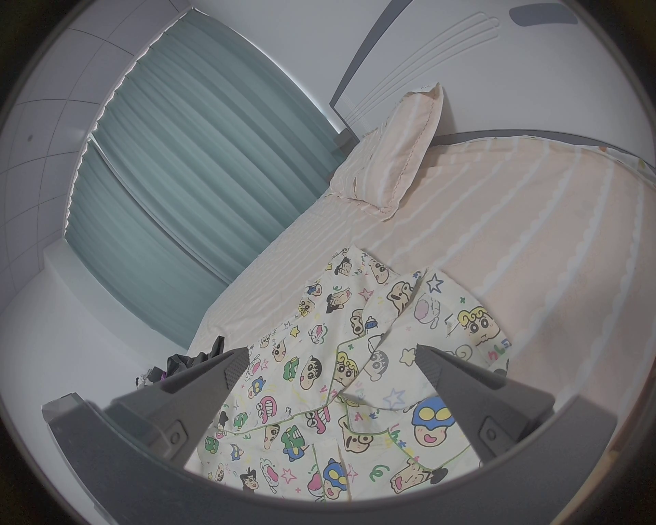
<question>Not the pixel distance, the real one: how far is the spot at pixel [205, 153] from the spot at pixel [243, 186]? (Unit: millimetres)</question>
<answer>461 mm</answer>
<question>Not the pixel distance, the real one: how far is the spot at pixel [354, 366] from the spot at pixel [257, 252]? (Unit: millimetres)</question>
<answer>1599 mm</answer>
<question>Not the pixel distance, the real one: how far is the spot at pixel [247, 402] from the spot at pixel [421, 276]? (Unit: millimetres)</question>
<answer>422 mm</answer>
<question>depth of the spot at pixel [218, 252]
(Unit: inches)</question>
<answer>61 in</answer>
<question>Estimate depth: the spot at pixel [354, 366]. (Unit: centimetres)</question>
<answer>22 cm</answer>
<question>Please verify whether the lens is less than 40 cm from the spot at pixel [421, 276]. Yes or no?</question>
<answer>Yes</answer>
